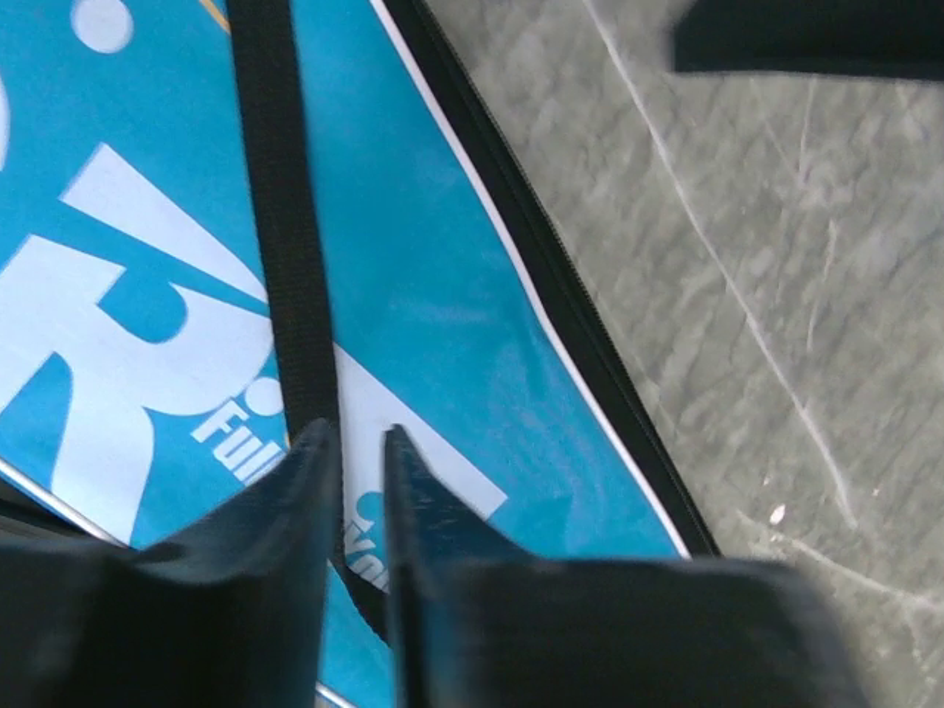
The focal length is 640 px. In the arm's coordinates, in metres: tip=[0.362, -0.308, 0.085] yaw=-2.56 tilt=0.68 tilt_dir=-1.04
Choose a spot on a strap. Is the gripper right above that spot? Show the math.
Strap: pixel (285, 143)
Spot straight below the gripper: (360, 372)
Error right in the image ≈ -0.023 m
Error up in the image ≈ 0.071 m
Image right, in the arm's axes = (cos(yaw), sin(yaw)) = (cos(-2.56), sin(-2.56)) = (-0.836, -0.549)
Image up, in the arm's axes = (-sin(yaw), cos(yaw)) = (0.549, -0.836)
Move = error right × image right + error up × image up = -0.023 × (-0.836, -0.549) + 0.071 × (0.549, -0.836) = (0.058, -0.047) m
Target = tip + move = (0.362, -0.308) + (0.058, -0.047) = (0.420, -0.355) m
Length of the move = √(0.058² + (-0.047)²) = 0.075 m
Lined up (within 0.02 m)? 0.075 ≥ 0.02, so no
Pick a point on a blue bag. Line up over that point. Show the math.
Blue bag: pixel (12, 261)
Spot straight below the gripper: (360, 372)
Error right in the image ≈ -0.106 m
Error up in the image ≈ 0.035 m
Image right, in the arm's axes = (cos(yaw), sin(yaw)) = (cos(-2.56), sin(-2.56)) = (-0.836, -0.549)
Image up, in the arm's axes = (-sin(yaw), cos(yaw)) = (0.549, -0.836)
Move = error right × image right + error up × image up = -0.106 × (-0.836, -0.549) + 0.035 × (0.549, -0.836) = (0.108, 0.029) m
Target = tip + move = (0.362, -0.308) + (0.108, 0.029) = (0.470, -0.279) m
Length of the move = √(0.108² + 0.029²) = 0.112 m
Lined up already (within 0.02 m)? 0.112 ≥ 0.02, so no
